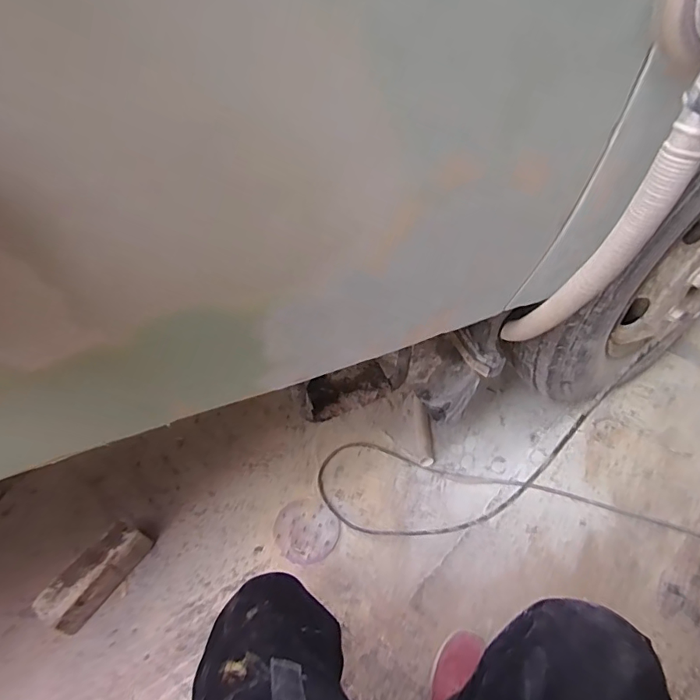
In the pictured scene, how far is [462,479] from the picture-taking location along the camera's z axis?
1.036m

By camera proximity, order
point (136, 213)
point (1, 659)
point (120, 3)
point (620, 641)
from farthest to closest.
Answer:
point (1, 659) → point (620, 641) → point (136, 213) → point (120, 3)

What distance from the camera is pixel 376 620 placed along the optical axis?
2.885 feet

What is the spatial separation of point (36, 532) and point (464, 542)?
0.998 m

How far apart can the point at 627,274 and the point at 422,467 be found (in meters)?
0.580

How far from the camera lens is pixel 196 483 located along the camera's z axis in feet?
3.737

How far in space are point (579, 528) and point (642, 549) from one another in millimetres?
123

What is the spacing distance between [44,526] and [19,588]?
133 millimetres

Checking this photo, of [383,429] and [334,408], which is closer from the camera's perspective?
[334,408]

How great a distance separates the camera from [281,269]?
40.8cm

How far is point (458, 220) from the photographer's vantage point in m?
0.451

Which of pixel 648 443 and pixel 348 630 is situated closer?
pixel 348 630

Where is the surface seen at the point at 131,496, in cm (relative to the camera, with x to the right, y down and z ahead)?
(-52.9, 35.6, 113.4)

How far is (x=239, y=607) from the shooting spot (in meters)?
0.695

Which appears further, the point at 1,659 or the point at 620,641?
the point at 1,659

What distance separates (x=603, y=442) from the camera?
1062 millimetres

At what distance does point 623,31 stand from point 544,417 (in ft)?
2.920

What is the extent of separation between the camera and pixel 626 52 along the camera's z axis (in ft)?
1.200

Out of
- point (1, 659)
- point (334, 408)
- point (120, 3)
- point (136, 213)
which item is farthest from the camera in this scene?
point (1, 659)

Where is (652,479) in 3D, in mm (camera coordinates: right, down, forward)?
(654, 280, 1012)

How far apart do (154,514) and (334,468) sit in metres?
0.440

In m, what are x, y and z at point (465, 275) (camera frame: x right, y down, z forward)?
(0.129, -0.083, 0.524)

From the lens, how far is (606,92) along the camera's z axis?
39.1cm
